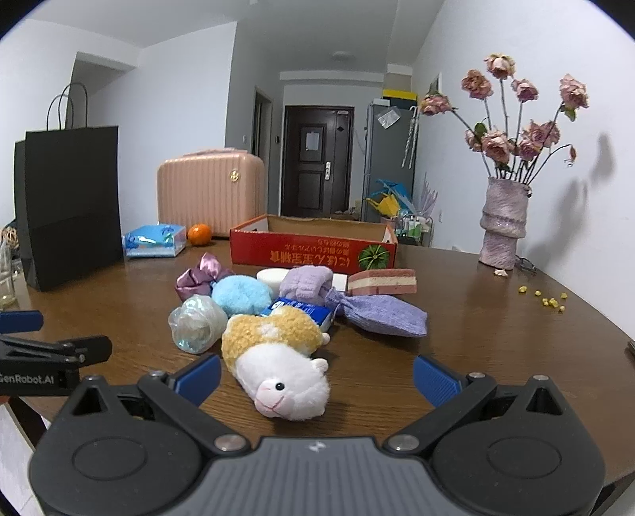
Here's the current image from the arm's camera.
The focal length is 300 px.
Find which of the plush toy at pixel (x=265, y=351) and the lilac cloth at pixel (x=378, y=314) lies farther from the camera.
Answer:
The lilac cloth.
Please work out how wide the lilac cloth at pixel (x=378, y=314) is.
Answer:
0.044m.
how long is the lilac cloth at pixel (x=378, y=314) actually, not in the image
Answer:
0.126m.
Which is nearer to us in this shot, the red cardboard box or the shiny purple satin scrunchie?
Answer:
The shiny purple satin scrunchie.
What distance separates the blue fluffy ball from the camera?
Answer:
0.373m.
